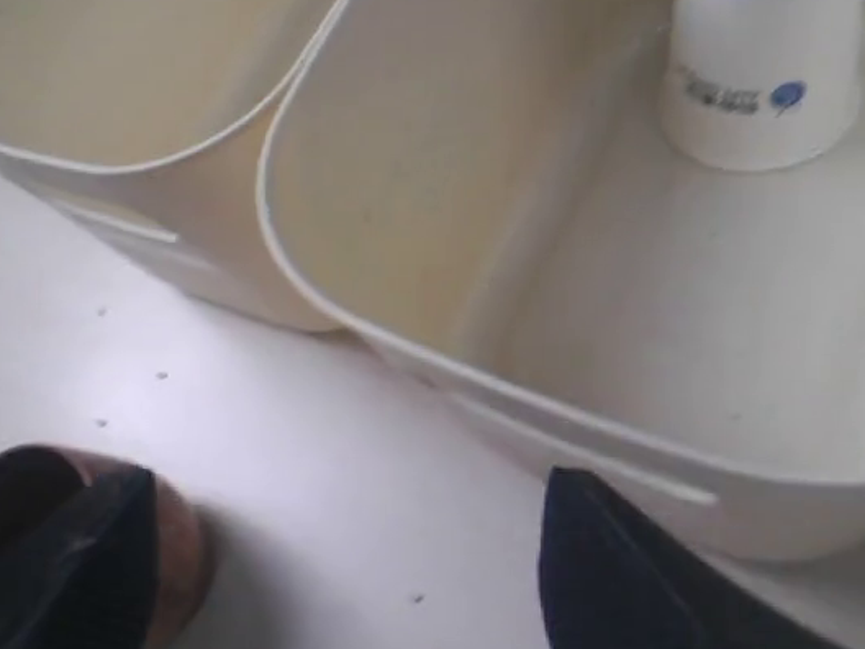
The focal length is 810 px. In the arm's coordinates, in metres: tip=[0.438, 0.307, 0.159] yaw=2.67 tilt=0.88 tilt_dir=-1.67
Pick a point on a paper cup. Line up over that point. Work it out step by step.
Paper cup: pixel (760, 95)
Where the gripper would land: (559, 619)
Offset right in the image ≈ 0.091 m
Offset up in the image ≈ 0.165 m
Image right, in the arm's axes = (cos(yaw), sin(yaw)) = (cos(2.67), sin(2.67)) = (-0.891, 0.454)
Image up, in the arm's axes = (-sin(yaw), cos(yaw)) = (-0.454, -0.891)
Move = offset right × image right + offset up × image up = 0.091 × (-0.891, 0.454) + 0.165 × (-0.454, -0.891) = (-0.156, -0.106) m
Target = tip + move = (0.438, 0.307) + (-0.156, -0.106) = (0.282, 0.201) m
Distance to move = √((-0.156)² + (-0.106)²) = 0.189 m
Lined up already (within 0.02 m)? 0.189 ≥ 0.02, so no
